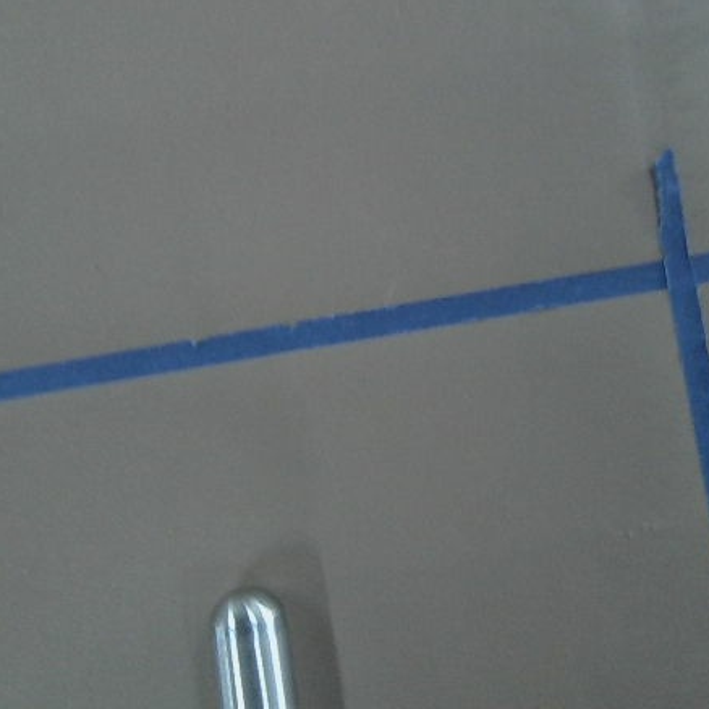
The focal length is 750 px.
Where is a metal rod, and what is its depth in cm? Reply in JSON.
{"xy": [253, 654], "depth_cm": 25.1}
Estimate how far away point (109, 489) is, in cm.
25.6
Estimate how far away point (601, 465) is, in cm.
25.3
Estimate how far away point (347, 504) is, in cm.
25.4
